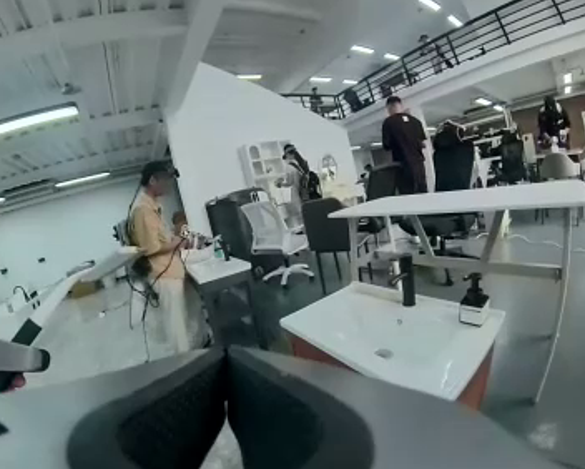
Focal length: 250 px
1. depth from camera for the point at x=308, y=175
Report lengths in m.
3.39
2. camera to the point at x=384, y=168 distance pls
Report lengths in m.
2.24
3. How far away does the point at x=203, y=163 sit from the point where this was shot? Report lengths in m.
3.53
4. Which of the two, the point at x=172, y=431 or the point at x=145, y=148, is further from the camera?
point at x=145, y=148
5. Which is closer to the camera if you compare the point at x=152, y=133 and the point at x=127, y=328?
point at x=127, y=328
